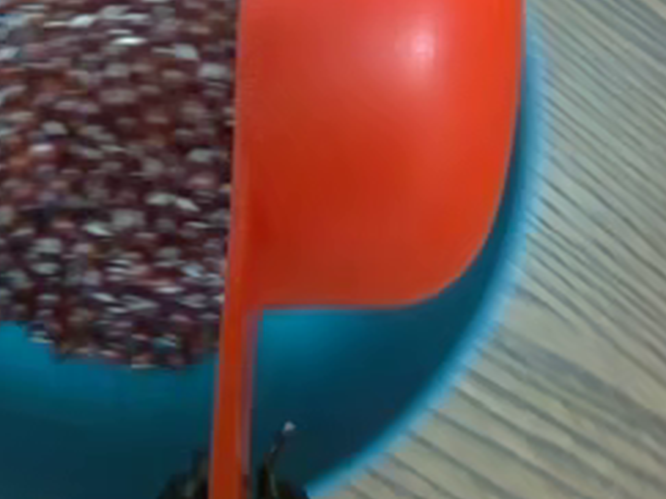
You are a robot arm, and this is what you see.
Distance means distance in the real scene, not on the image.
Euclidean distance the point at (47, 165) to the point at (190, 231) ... 40 mm
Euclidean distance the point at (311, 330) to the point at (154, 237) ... 46 mm
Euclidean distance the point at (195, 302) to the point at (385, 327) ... 51 mm
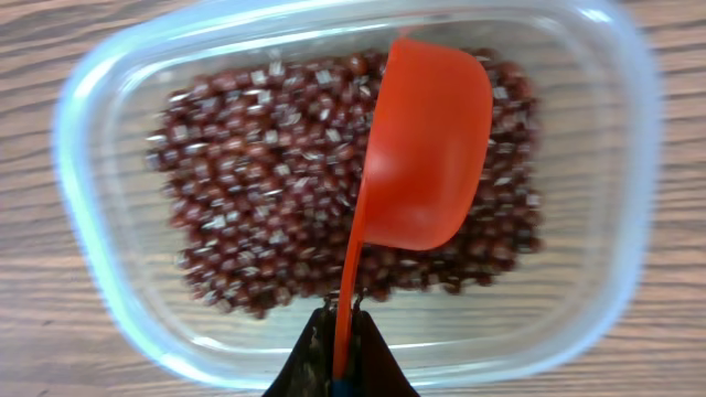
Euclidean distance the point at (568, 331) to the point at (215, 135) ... 199 mm
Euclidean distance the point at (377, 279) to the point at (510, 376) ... 122 mm
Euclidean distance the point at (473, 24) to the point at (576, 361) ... 184 mm
